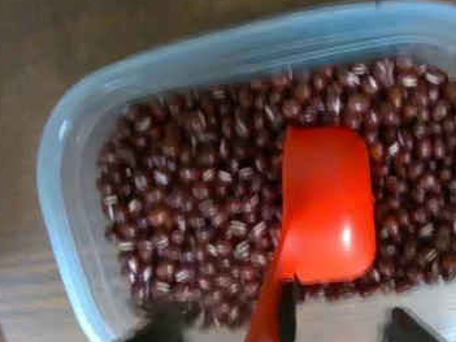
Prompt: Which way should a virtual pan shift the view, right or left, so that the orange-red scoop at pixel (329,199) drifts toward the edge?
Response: left

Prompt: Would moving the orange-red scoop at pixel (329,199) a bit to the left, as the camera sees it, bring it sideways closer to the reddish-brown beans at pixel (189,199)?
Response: yes

